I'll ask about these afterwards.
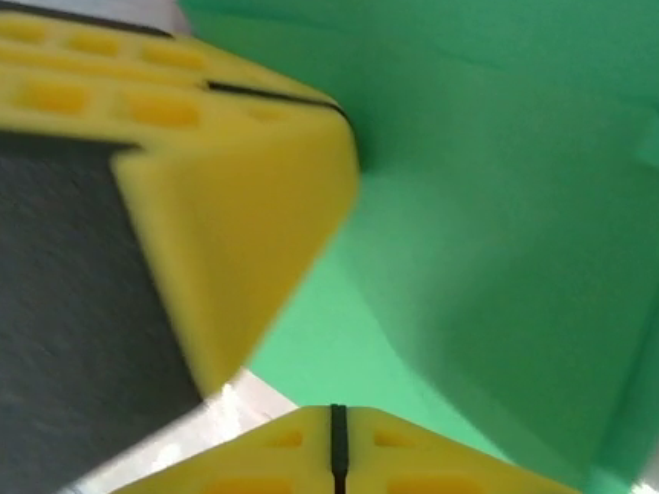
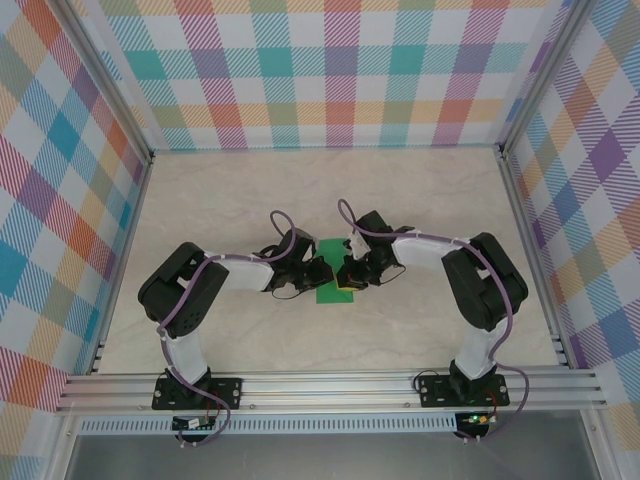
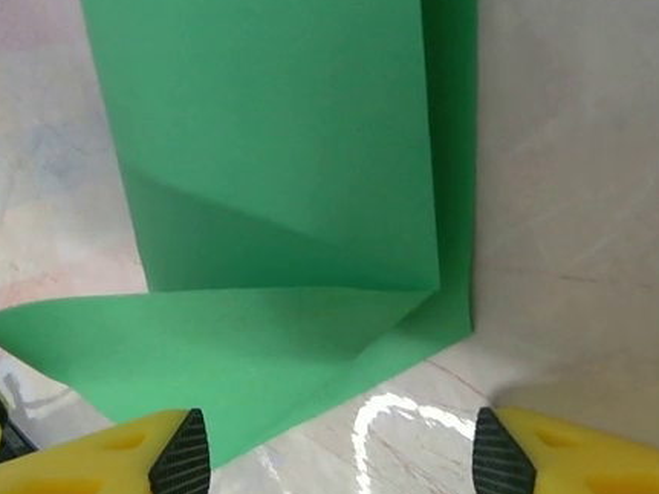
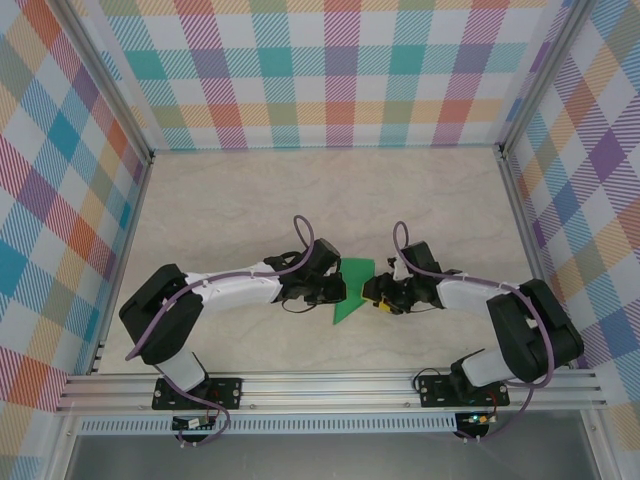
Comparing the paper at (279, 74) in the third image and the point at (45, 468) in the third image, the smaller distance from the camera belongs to the point at (45, 468) in the third image.
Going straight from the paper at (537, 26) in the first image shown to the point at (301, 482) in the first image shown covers 6.0 cm.
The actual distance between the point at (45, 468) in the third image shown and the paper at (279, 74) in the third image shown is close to 6.3 cm.
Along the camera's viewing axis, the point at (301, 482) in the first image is 6.9 cm out.
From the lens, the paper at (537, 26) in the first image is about 7.0 cm away.
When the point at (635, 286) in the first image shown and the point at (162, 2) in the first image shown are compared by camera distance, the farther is the point at (162, 2) in the first image shown.
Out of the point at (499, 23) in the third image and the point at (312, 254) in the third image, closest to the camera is the point at (499, 23) in the third image.
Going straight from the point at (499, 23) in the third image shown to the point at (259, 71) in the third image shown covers 4.2 cm.
